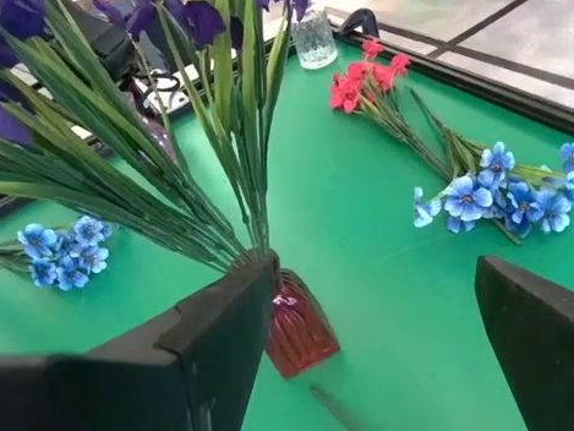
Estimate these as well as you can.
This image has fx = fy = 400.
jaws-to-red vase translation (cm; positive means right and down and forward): (-4, 14, 15)
